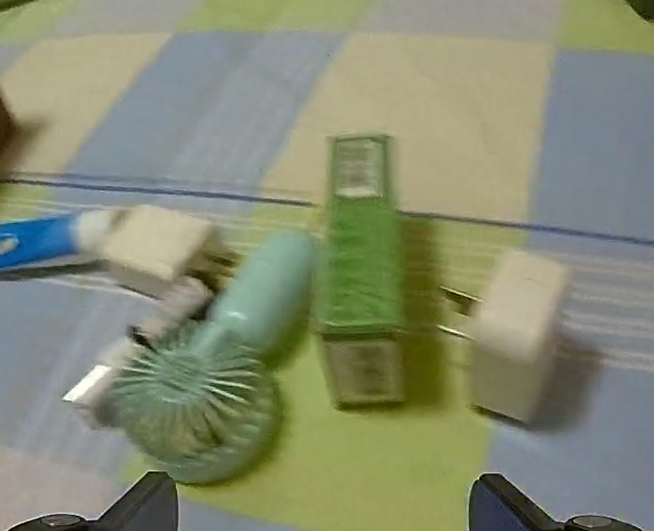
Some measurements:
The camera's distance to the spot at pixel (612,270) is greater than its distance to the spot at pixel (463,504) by six centimetres.
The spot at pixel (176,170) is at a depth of forty-three centimetres.
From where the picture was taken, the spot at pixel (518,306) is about twenty-five centimetres away.
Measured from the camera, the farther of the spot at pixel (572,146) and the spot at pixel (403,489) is the spot at pixel (572,146).
